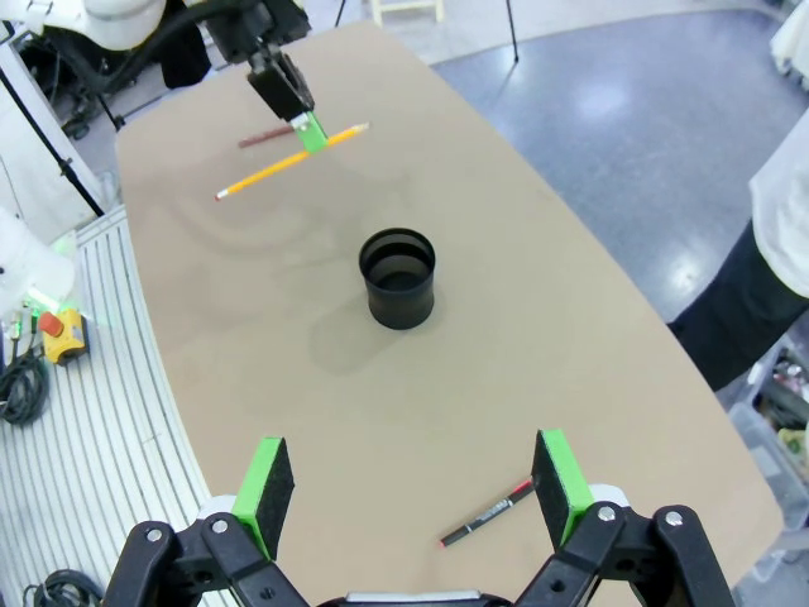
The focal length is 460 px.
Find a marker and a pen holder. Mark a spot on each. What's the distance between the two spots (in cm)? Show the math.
Marker: pixel (498, 508), depth ≈ 45.6 cm
Pen holder: pixel (397, 258), depth ≈ 54.5 cm
Difference across the image ≈ 29.6 cm
Depth difference = 54.5 − 45.6 = 8.9 cm
Distance = √(difference across the image² + depth difference²) = √(29.6² + 8.9²) = 30.9 cm
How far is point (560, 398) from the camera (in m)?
0.513
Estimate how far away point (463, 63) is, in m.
2.225
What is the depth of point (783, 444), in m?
1.133
